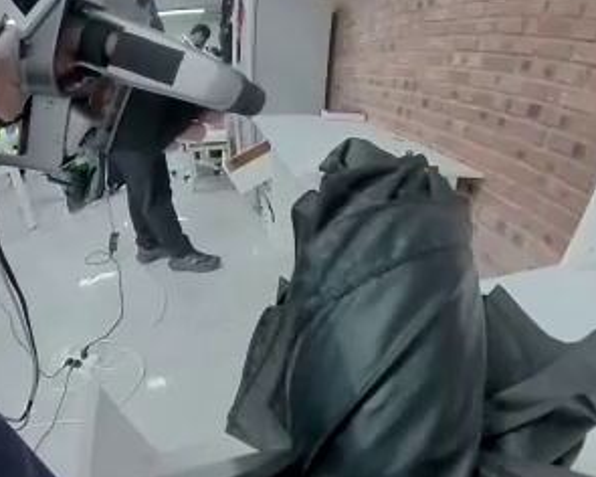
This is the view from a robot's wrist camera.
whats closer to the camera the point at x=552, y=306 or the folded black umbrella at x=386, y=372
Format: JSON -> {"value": "folded black umbrella at x=386, y=372"}
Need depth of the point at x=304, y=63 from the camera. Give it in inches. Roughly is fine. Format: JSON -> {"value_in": 82}
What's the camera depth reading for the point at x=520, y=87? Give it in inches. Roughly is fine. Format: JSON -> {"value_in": 28}
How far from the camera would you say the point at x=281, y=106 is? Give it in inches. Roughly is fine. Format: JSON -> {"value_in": 85}
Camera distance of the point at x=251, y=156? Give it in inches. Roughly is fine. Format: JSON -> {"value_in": 66}
